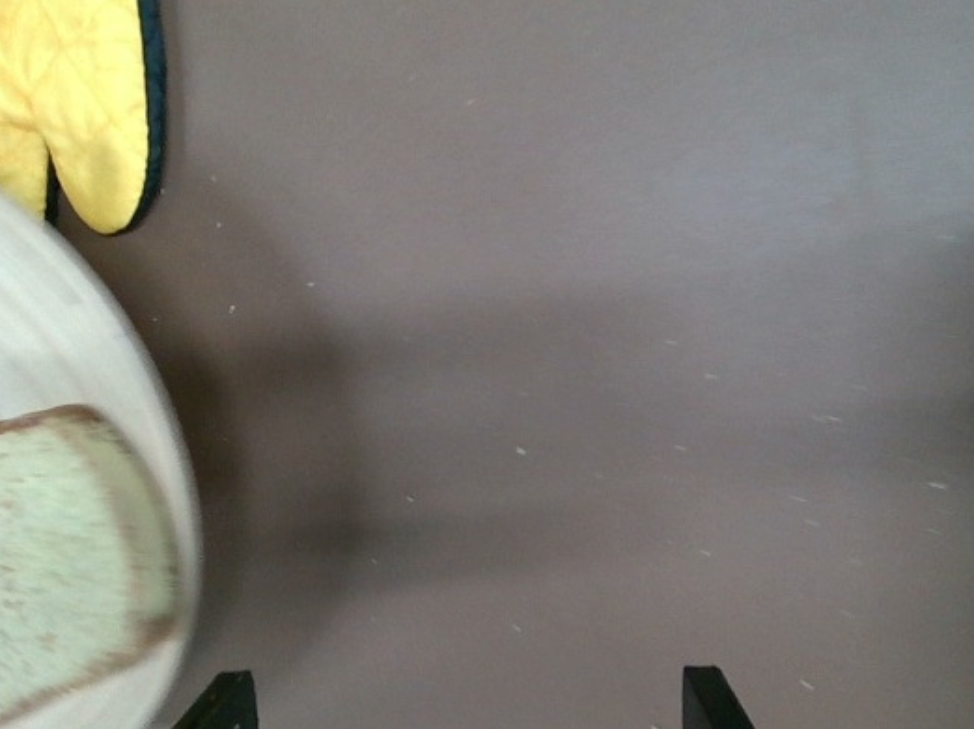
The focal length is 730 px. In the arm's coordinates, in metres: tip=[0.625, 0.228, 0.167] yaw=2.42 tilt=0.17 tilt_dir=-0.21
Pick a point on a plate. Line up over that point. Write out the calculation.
Plate: pixel (21, 332)
Where the gripper would land: (544, 475)
Gap right in the image ≈ -0.222 m
Gap up in the image ≈ 0.070 m
Image right, in the arm's axes = (cos(yaw), sin(yaw)) = (cos(2.42), sin(2.42)) = (-0.751, 0.661)
Image up, in the arm's axes = (-sin(yaw), cos(yaw)) = (-0.661, -0.751)
Move = gap right × image right + gap up × image up = -0.222 × (-0.751, 0.661) + 0.070 × (-0.661, -0.751) = (0.120, -0.199) m
New position = tip + move = (0.625, 0.228) + (0.120, -0.199) = (0.745, 0.029) m
Distance to move = √(0.120² + (-0.199)²) = 0.232 m
Lined up before the move (within 0.02 m)? 0.232 ≥ 0.02, so no
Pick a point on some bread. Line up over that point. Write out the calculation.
Bread: pixel (47, 554)
Where the gripper would land: (544, 475)
Gap right in the image ≈ -0.189 m
Gap up in the image ≈ -0.015 m
Image right, in the arm's axes = (cos(yaw), sin(yaw)) = (cos(2.42), sin(2.42)) = (-0.751, 0.661)
Image up, in the arm's axes = (-sin(yaw), cos(yaw)) = (-0.661, -0.751)
Move = gap right × image right + gap up × image up = -0.189 × (-0.751, 0.661) + (-0.015) × (-0.661, -0.751) = (0.152, -0.114) m
New position = tip + move = (0.625, 0.228) + (0.152, -0.114) = (0.777, 0.114) m
Distance to move = √(0.152² + (-0.114)²) = 0.190 m
Lined up before the move (within 0.02 m)? 0.190 ≥ 0.02, so no
